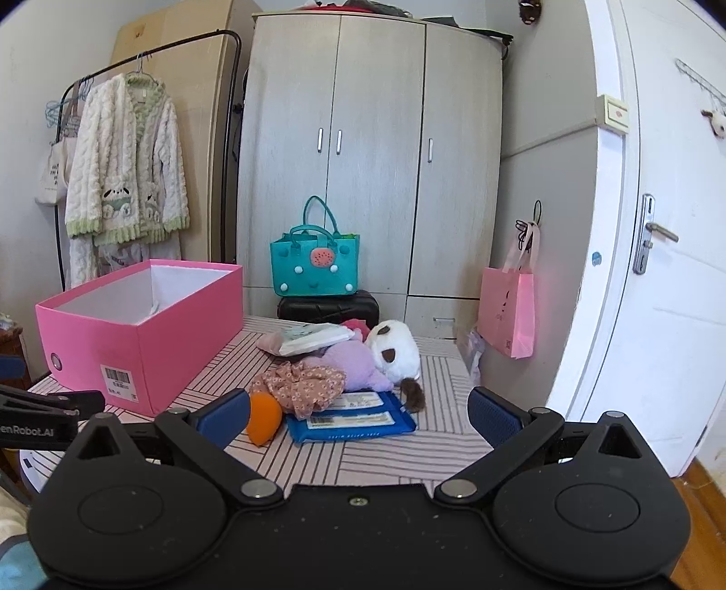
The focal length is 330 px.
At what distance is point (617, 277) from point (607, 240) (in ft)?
0.344

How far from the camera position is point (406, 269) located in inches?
52.67

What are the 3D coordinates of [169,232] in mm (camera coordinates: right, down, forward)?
(-750, -330, 1165)

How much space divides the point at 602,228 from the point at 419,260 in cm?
76.1

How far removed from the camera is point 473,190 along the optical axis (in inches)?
48.86

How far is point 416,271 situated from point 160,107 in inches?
49.44

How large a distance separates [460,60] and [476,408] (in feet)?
4.832

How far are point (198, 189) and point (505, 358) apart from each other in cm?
141.2

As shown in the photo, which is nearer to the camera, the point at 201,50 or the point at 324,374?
the point at 324,374

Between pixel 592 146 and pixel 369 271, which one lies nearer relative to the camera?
pixel 592 146

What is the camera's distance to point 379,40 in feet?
3.326

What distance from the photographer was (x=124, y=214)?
927 mm

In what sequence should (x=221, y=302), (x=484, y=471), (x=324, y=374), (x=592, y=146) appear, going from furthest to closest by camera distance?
(x=592, y=146) > (x=221, y=302) > (x=324, y=374) > (x=484, y=471)

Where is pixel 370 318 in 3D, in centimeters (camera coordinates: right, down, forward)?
(4.4, 1.0, 116.9)

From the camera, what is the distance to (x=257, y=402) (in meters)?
0.311

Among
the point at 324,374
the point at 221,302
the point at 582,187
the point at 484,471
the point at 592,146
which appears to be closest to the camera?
the point at 484,471

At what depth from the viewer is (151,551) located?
3.5cm

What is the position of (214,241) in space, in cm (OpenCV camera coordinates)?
(-64.4, -33.3, 140.2)

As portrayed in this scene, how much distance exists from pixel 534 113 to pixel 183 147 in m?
1.417

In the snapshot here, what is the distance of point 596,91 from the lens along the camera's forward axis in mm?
546

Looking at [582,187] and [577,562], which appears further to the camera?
[582,187]

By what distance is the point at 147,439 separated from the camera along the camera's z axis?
0.074m

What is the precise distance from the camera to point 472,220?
128.1 cm
